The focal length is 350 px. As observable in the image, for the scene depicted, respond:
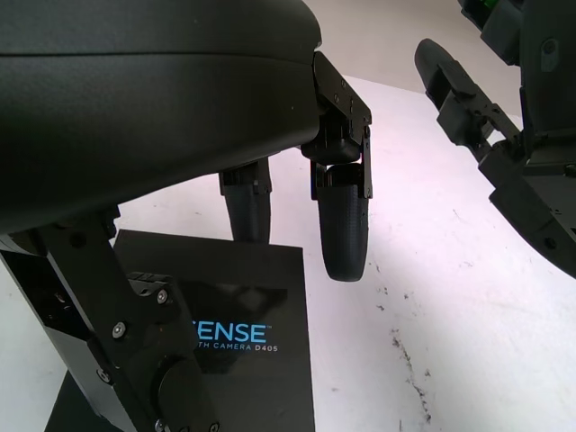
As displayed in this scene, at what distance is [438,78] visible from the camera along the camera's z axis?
21.7 cm

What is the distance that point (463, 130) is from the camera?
0.203 meters

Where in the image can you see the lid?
[247, 333]
